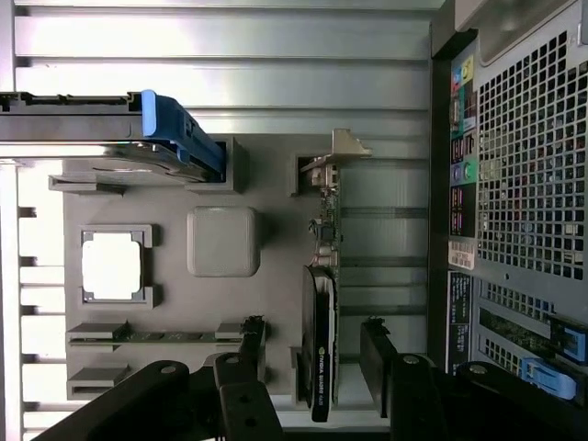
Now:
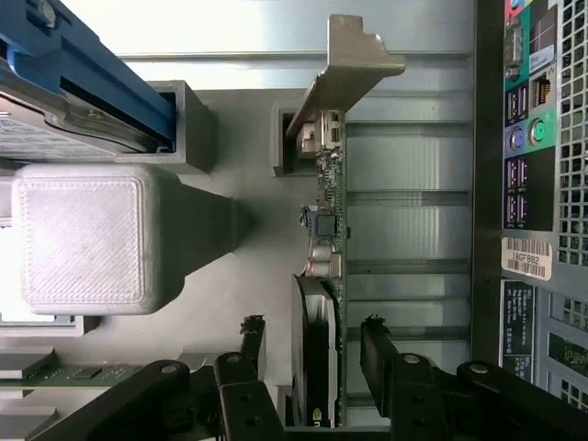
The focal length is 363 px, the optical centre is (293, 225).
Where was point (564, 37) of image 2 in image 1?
[480, 113]
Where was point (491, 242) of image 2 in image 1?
[441, 244]
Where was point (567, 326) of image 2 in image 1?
[492, 303]
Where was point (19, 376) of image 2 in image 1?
[110, 336]
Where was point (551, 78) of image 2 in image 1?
[474, 138]
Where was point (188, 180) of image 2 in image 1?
[230, 200]
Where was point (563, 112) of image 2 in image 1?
[481, 160]
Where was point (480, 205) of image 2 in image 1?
[433, 218]
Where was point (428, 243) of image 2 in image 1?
[399, 244]
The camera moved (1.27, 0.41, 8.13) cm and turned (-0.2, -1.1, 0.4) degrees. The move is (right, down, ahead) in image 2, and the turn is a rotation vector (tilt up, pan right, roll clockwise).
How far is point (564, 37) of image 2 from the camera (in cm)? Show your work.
Match in image 1: (480, 113)
Lens distortion: small
Without the rotation = (480, 113) rotated by (0.2, 1.1, -0.4) degrees = (488, 109)
Disparity in x = 488 − 564 = -76 px
Pixels from centre = 488 − 293 = 195 px
Depth = (focal length × move right − pixels from centre × move ahead) ÷ disparity = (363 × 1.27 − 195 × 8.13) ÷ (-76) = (461.01 − 1585.35) ÷ (-76) = -1124.34 ÷ (-76) = 14.8 cm
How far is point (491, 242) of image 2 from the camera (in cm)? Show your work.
Match in image 1: (441, 244)
Lens distortion: small
Without the rotation = (441, 244) rotated by (0.2, 1.1, -0.4) degrees = (449, 242)
Disparity in x = 449 − 491 = -42 px
Pixels from centre = 449 − 293 = 156 px
Depth = (focal length × move right − pixels from centre × move ahead) ÷ disparity = (363 × 1.27 − 156 × 8.13) ÷ (-42) = (461.01 − 1268.28) ÷ (-42) = -807.27 ÷ (-42) = 19.2 cm
